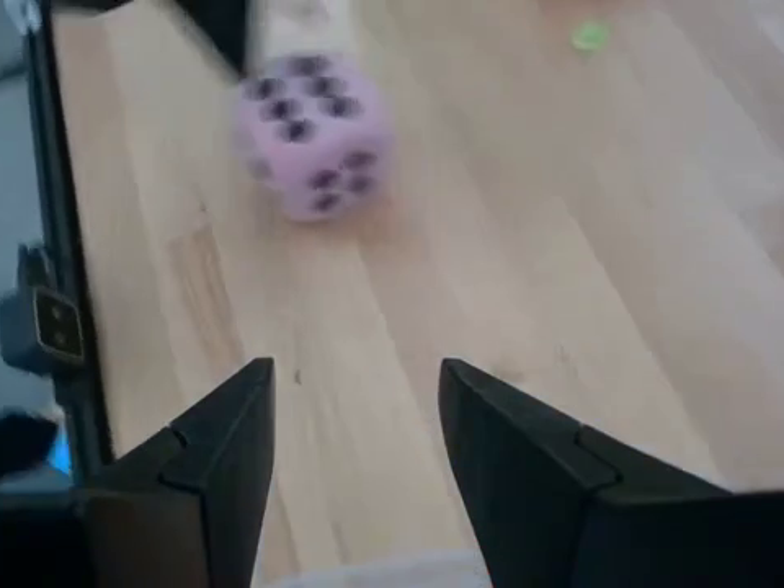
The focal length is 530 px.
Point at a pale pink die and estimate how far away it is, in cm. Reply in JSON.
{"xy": [314, 141], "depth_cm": 30.2}
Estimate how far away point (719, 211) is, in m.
0.34
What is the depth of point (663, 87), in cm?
37.4
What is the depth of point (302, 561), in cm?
29.9
